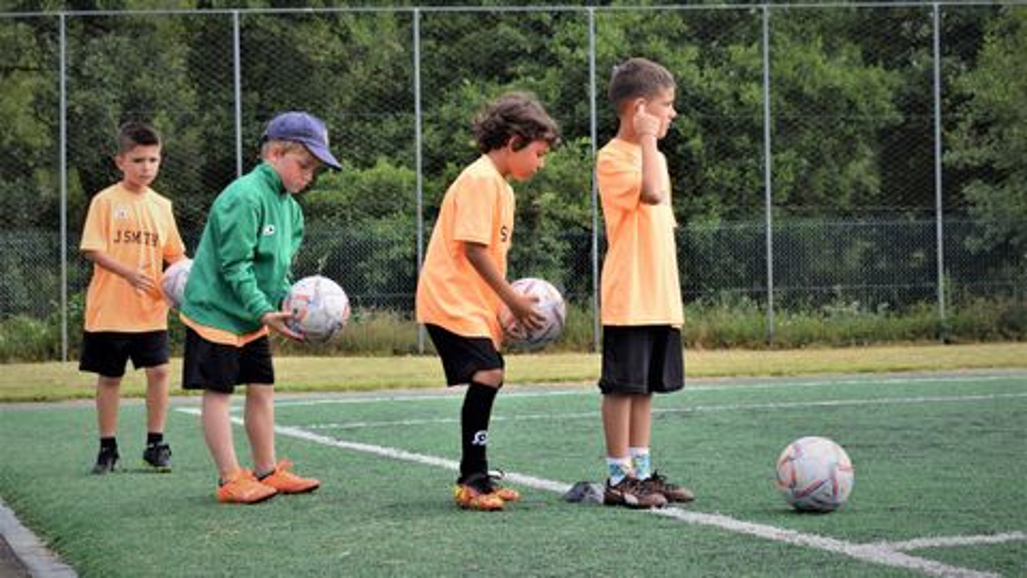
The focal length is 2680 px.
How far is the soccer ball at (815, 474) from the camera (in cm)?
1037.6
